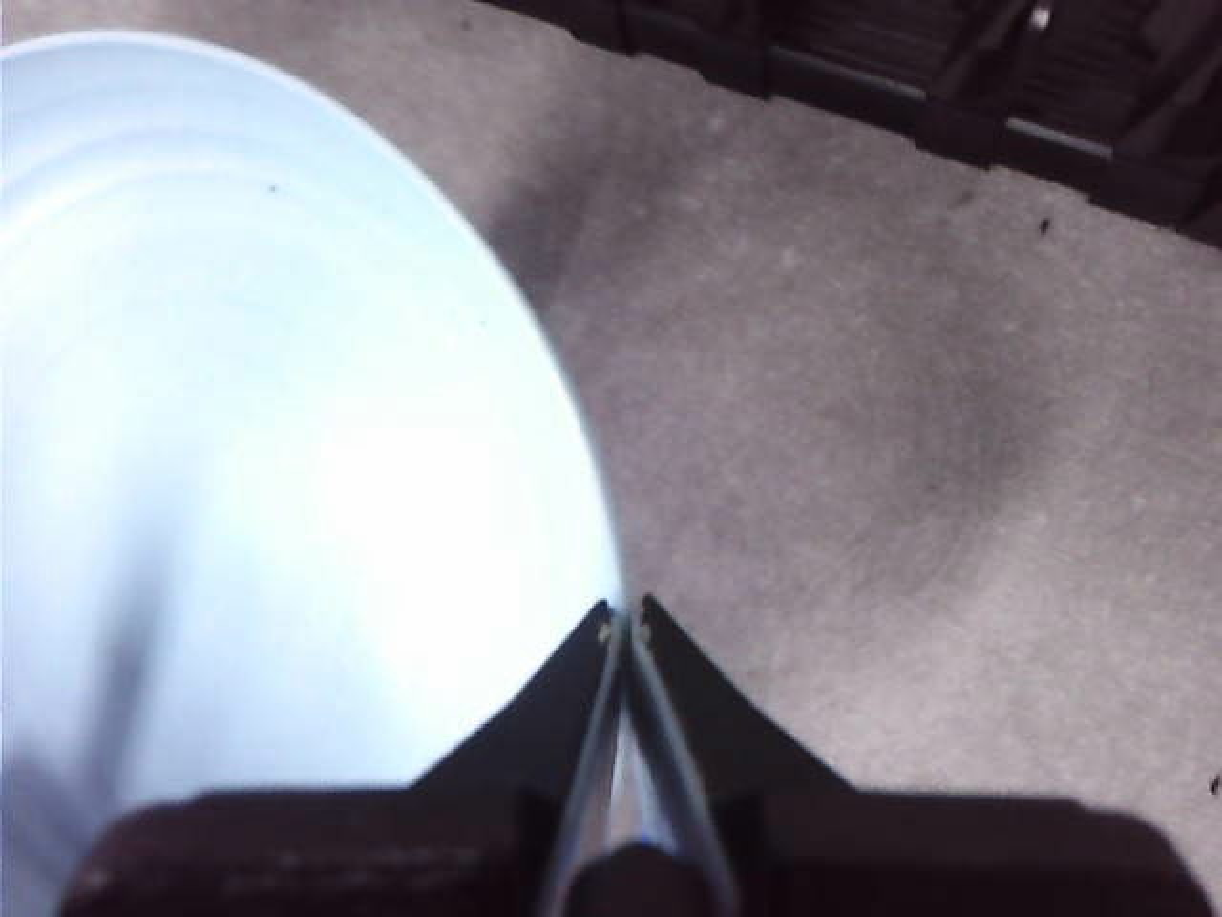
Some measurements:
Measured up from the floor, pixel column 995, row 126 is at 0.02 m.
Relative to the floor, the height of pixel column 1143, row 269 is 0.00 m.
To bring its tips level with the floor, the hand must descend 0.16 m.
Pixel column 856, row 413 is 0.00 m above the floor.
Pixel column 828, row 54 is 0.02 m above the floor.
